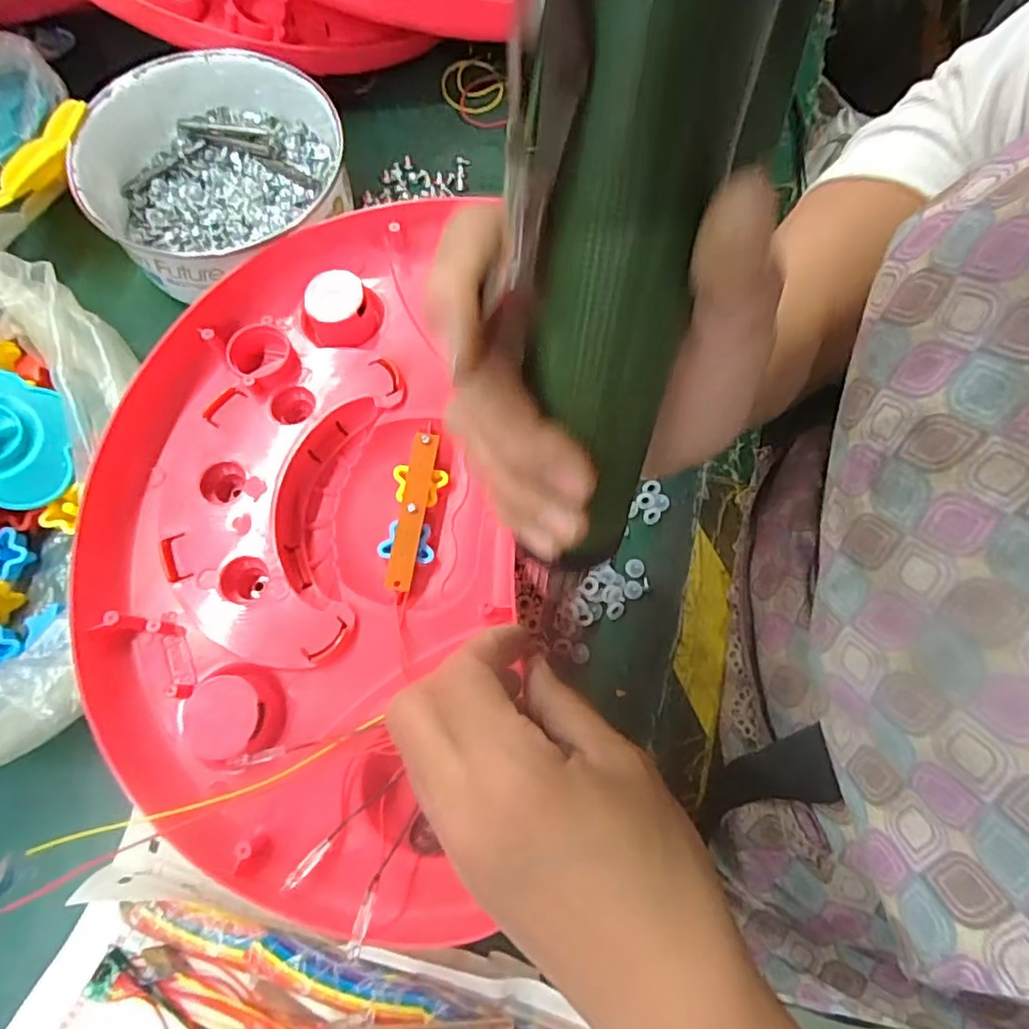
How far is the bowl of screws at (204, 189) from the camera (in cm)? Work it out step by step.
Edges: (95, 226), (323, 89)
True size ~ 15.2 cm
Size in pixels = sqrt((323 - 95)**2 + (226 - 89)**2) = 266 px
Focal length ~ 590 px
Depth = focal length * true size / size in pixels = 590 * 15.2 / 266 = 33.7 cm
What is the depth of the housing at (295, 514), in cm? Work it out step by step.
Edges: (347, 214), (347, 941)
True size ~ 35.0 cm
Size in pixels = 941 - 214 = 727 px
Depth = focal length * true size / size in pixels = 590 * 35.0 / 727 = 28.4 cm
